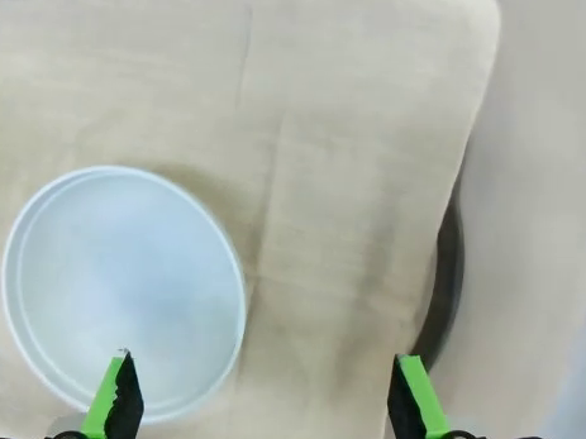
- Measure how far the white bowl seen at (122, 291) and the beige mat seen at (330, 94) are from each other.
- 5.6 inches
- When you look at this picture and think about how far things are from the camera, which would you say is nearer, the beige mat seen at (330, 94) or point (403, 364)?
- Point (403, 364)
- What is the distance between point (430, 395) and point (44, 15), measured point to point?
- 9.9 inches
- Give me the depth of the white bowl seen at (122, 291).
- 8.7 inches
- Give the depth of point (208, 249) relative to the camera.
- 8.5 inches
- what is distance of point (410, 89) to the camera
- 8.0 inches
